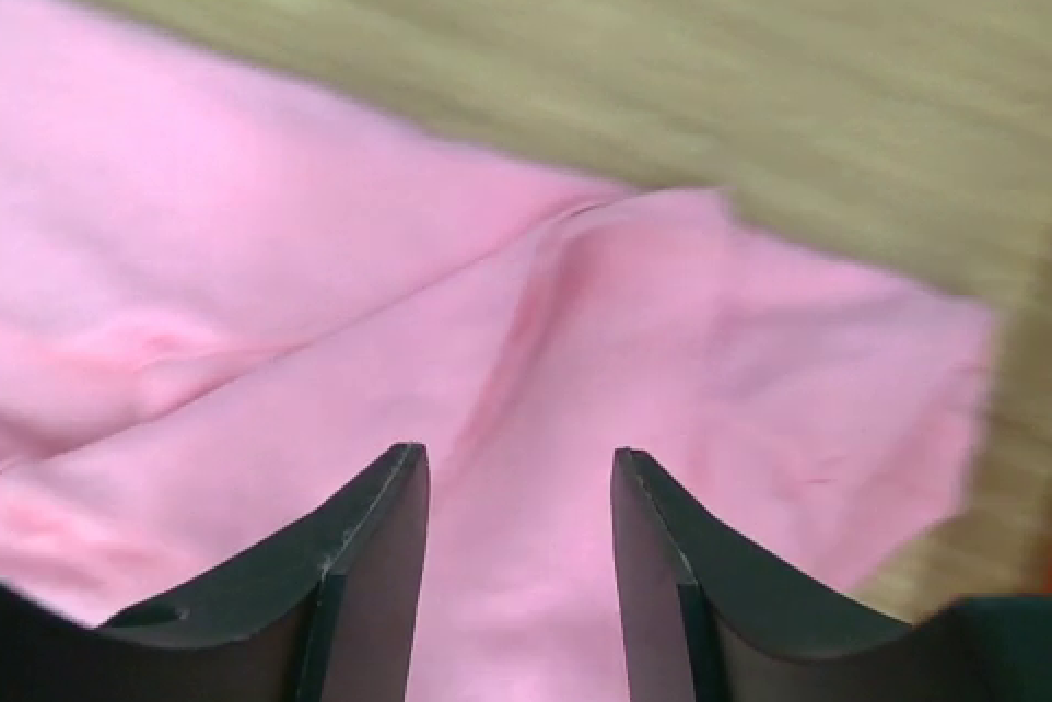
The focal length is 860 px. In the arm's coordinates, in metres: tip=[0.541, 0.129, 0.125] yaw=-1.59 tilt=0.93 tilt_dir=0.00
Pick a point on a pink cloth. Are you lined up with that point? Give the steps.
Pink cloth: pixel (149, 287)
Where the gripper would land if lowered vertically: (531, 445)
Offset right in the image ≈ -0.115 m
Offset up in the image ≈ 0.047 m
Image right, in the arm's axes = (cos(yaw), sin(yaw)) = (cos(-1.59), sin(-1.59)) = (-0.019, -1.000)
Image up, in the arm's axes = (-sin(yaw), cos(yaw)) = (1.000, -0.019)
Move = offset right × image right + offset up × image up = -0.115 × (-0.019, -1.000) + 0.047 × (1.000, -0.019) = (0.049, 0.114) m
Target = tip + move = (0.541, 0.129) + (0.049, 0.114) = (0.590, 0.243) m
Length of the move = √(0.049² + 0.114²) = 0.124 m
Lined up (within 0.02 m)? 0.124 ≥ 0.02, so no
